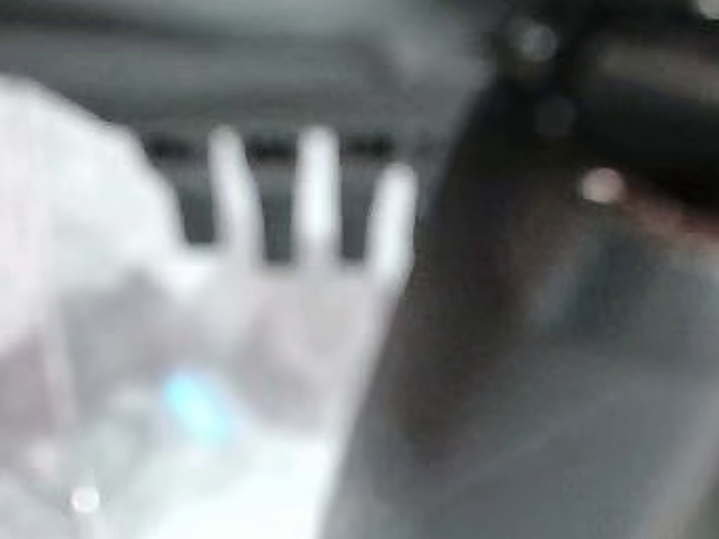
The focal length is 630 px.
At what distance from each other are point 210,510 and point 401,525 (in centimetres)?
15.2

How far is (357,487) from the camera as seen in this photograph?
77 mm

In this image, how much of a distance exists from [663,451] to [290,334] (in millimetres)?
181

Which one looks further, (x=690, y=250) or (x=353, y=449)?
(x=353, y=449)

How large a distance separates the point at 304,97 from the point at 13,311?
1.545 feet

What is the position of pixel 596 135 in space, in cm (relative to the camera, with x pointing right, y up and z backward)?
(2.0, 1.1, -5.6)

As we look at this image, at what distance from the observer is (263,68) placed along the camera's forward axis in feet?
0.217

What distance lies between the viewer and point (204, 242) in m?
0.137

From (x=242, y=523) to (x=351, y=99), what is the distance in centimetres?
17.4

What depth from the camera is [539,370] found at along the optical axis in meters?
0.057

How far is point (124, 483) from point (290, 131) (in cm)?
15.6

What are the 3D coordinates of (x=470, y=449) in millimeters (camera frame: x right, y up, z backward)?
(11, -18, -64)

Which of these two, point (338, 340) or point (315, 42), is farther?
point (338, 340)

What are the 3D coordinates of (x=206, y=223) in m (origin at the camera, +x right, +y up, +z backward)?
(-0.032, 0.010, -0.133)

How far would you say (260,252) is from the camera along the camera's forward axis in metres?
0.160

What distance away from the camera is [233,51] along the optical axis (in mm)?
61

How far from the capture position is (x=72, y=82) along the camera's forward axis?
69mm

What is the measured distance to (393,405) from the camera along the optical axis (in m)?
0.071

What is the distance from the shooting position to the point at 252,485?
210 millimetres

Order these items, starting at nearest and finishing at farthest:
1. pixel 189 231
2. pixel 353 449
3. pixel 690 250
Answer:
pixel 690 250
pixel 353 449
pixel 189 231

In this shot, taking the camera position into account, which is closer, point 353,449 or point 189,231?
point 353,449

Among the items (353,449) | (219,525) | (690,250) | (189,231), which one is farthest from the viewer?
(219,525)
